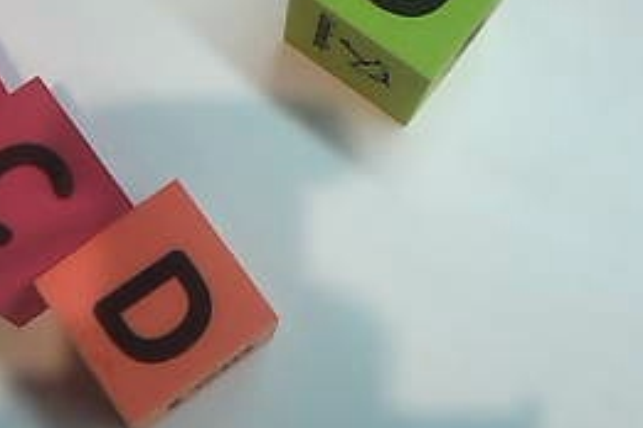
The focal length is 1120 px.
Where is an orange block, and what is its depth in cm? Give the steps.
Position in the image: (158, 306)
Edges: (102, 231), (209, 379)
Apparent span = √((209 − 102)² + (379 − 231)²) = 183 px
Real span ≈ 5.1 cm
Depth = focal length × real span ÷ apparent span = 1120 × 5.1 ÷ 183 = 31.2 cm
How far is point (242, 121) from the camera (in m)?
0.382
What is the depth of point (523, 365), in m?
0.355
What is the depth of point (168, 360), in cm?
31.0
